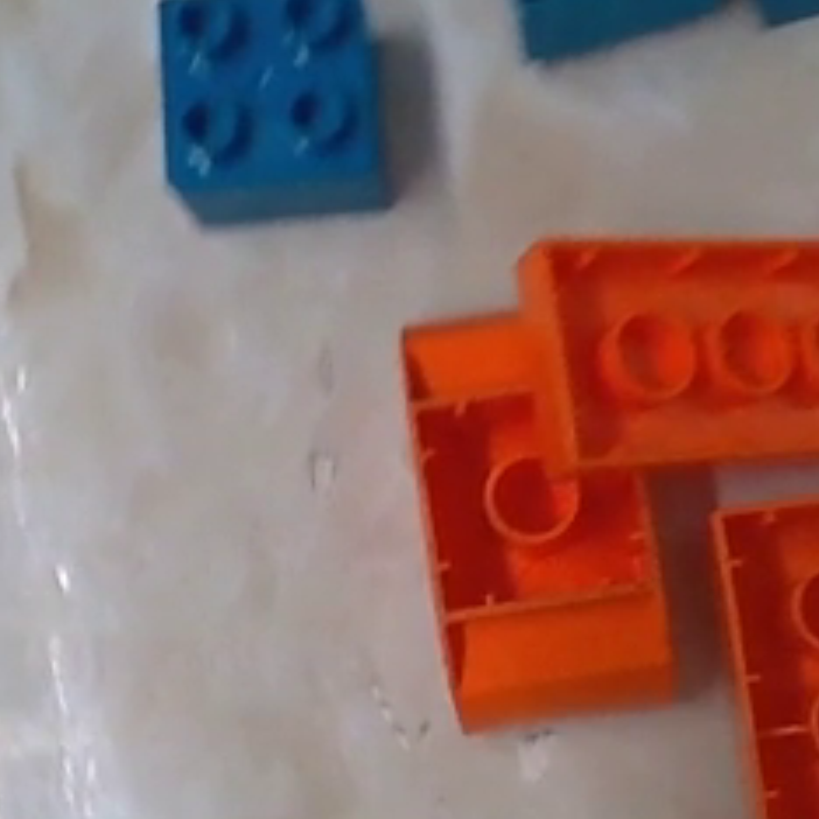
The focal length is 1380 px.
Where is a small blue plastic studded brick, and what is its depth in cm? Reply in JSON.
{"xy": [274, 120], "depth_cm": 20.6}
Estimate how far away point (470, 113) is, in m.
0.23
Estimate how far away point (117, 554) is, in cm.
21.8
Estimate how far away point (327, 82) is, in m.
0.20
